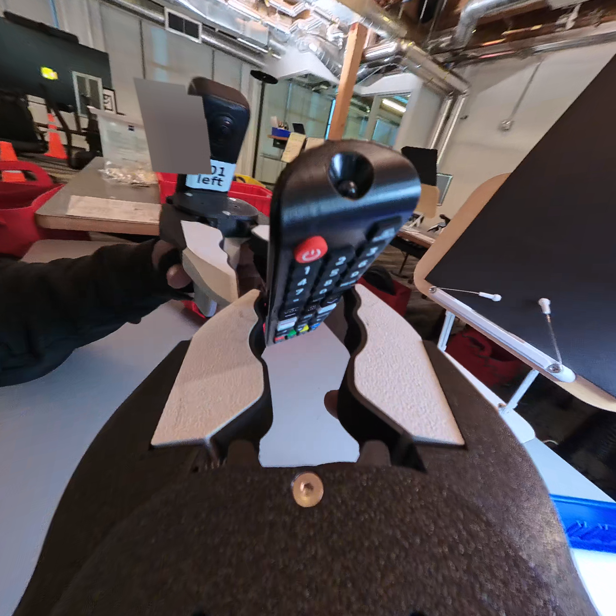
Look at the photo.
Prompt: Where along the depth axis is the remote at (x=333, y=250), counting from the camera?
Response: 7.8 centimetres

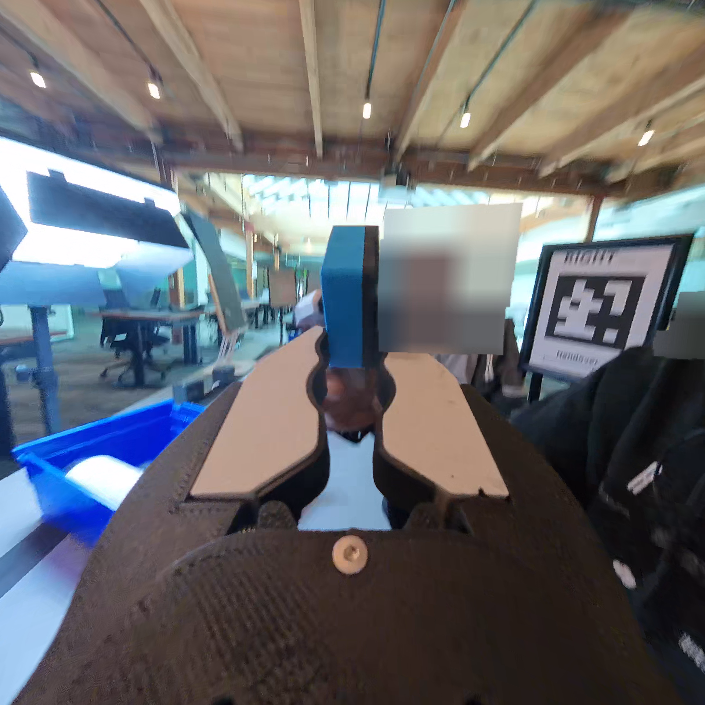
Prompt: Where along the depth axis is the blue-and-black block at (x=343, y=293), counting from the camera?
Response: 11.0 centimetres

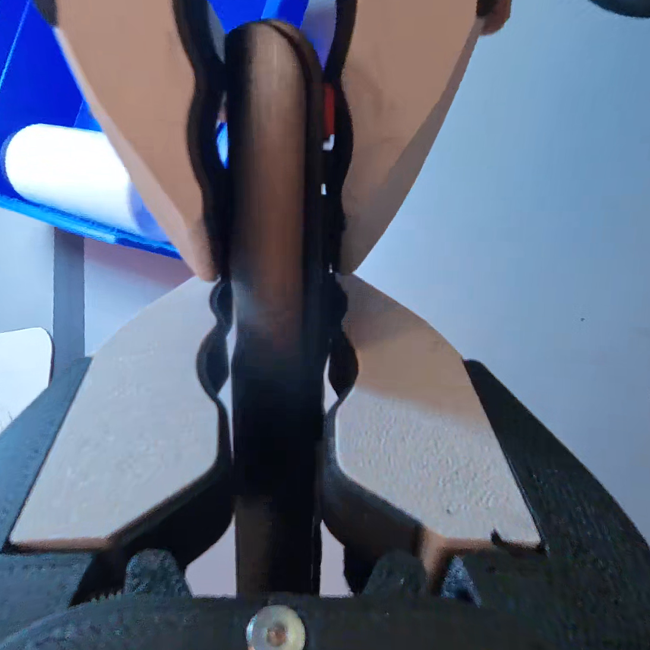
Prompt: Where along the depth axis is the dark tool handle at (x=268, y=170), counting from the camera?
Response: 8.8 centimetres

